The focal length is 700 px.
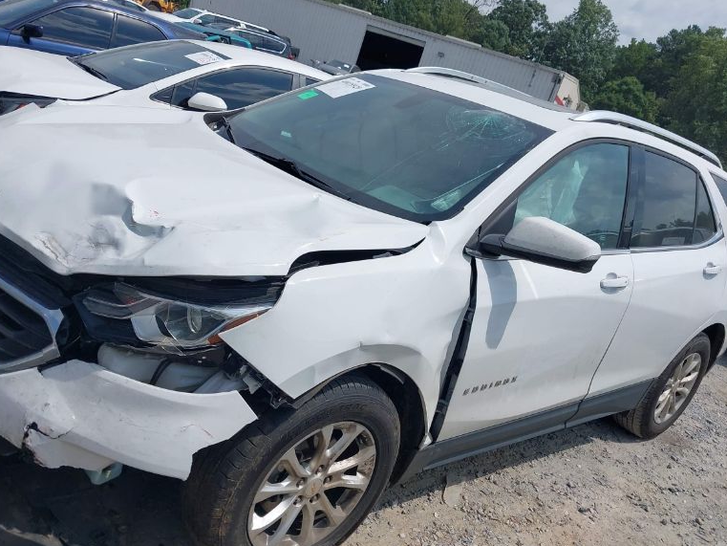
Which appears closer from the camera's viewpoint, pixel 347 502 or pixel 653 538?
pixel 347 502

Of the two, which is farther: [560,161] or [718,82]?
[718,82]

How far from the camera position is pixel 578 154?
3.21m

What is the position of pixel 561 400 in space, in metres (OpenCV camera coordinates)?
(0.95, 0.61, 3.42)

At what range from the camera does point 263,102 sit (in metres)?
3.84

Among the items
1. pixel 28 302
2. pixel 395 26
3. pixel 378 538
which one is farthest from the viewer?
pixel 395 26

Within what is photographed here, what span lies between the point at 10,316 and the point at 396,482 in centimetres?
161

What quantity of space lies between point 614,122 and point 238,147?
6.33 feet

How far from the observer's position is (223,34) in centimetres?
1654

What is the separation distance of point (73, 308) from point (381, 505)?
178cm

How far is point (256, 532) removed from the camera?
2345mm

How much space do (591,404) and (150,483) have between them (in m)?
2.25

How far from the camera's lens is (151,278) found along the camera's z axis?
6.77ft

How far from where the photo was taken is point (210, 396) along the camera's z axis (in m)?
2.03

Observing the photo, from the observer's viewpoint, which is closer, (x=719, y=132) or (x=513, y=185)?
(x=513, y=185)

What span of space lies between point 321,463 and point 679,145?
3120 millimetres

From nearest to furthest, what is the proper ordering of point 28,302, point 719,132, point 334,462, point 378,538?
point 28,302 → point 334,462 → point 378,538 → point 719,132

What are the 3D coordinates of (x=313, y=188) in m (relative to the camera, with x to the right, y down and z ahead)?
(-0.19, -0.33, 2.73)

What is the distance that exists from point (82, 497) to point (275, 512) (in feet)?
2.49

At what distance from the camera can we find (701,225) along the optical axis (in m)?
4.25

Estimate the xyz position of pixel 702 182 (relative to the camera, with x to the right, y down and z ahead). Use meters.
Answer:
(2.05, -0.55, 4.30)

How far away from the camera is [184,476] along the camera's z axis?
2.04 meters

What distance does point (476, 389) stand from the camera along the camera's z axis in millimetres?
2834
